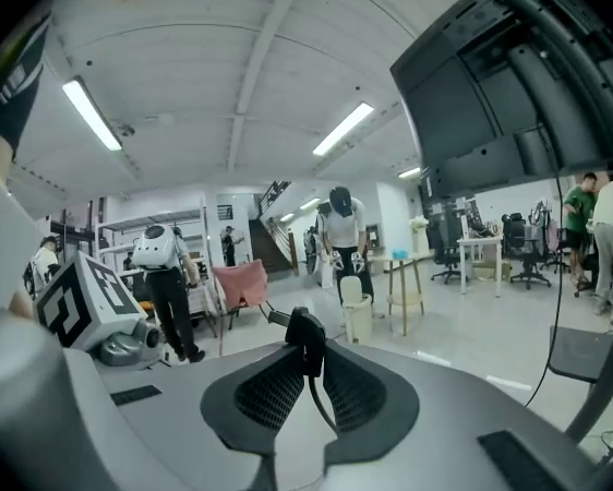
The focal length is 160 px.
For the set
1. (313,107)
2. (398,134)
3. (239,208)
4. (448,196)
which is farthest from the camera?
(239,208)

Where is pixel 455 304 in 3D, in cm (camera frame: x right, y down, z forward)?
(179.4, 69.4, 149.1)

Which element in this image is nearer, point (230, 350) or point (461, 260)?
point (230, 350)

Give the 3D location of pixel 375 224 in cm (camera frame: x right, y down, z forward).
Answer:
(175.7, -55.9, 401.1)

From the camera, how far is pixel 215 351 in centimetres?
141.9

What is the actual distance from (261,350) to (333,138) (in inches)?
108.93

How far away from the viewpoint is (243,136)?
2431 millimetres

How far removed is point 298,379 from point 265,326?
2.18 meters

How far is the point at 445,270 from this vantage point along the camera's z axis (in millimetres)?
2899

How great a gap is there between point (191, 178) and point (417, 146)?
3.85 m

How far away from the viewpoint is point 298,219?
4.91m

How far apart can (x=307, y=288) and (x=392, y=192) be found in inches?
134.33

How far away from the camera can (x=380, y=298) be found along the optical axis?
2325mm

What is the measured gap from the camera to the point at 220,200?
4730 millimetres

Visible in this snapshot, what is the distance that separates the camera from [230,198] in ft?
16.07

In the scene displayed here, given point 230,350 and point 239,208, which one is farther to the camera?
point 239,208

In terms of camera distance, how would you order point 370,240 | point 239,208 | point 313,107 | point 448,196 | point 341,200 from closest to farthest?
1. point 448,196
2. point 341,200
3. point 313,107
4. point 370,240
5. point 239,208

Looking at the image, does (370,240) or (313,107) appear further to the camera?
(370,240)

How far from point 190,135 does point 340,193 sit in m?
2.60

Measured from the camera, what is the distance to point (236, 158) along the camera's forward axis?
301.0cm

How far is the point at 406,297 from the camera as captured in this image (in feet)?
4.73

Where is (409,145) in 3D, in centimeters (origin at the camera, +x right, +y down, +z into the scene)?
(228.7, -230.5, 308.5)

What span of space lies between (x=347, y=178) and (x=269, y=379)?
5.01m
